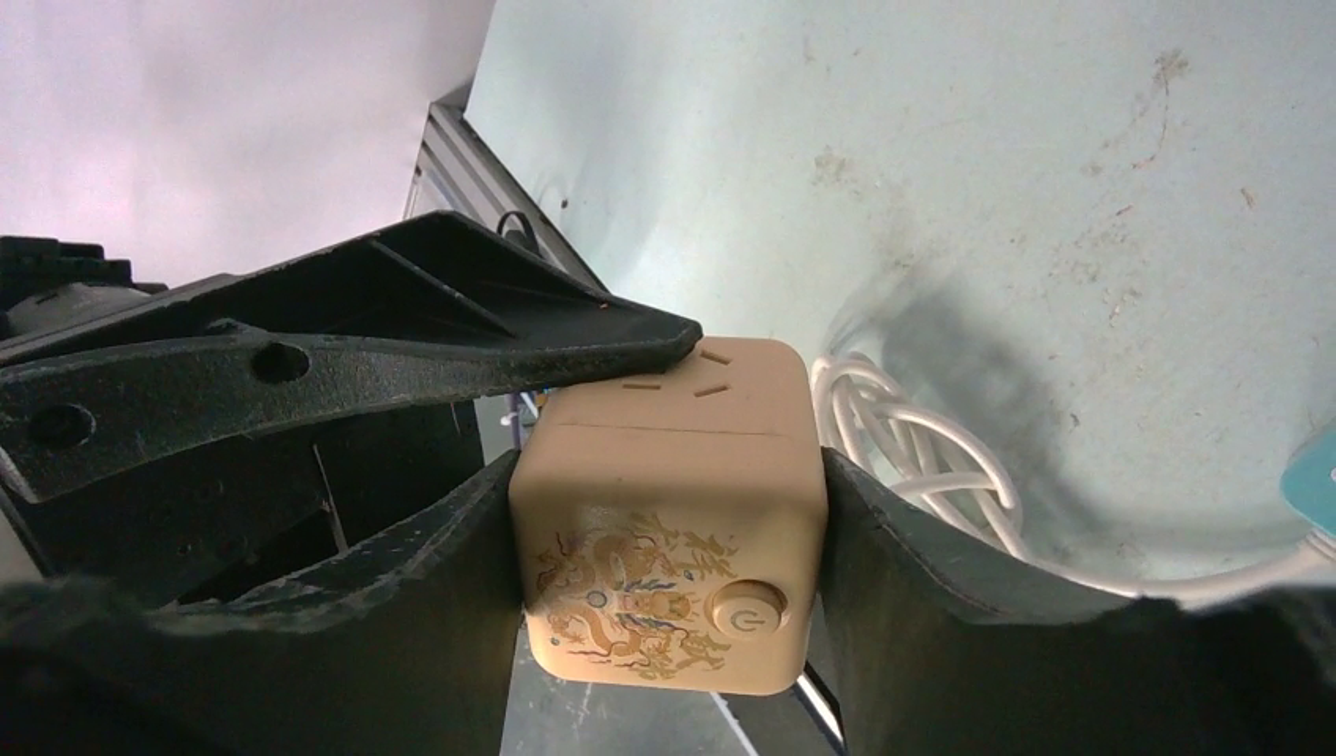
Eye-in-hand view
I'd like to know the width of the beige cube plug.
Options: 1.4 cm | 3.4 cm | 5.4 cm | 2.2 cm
5.4 cm
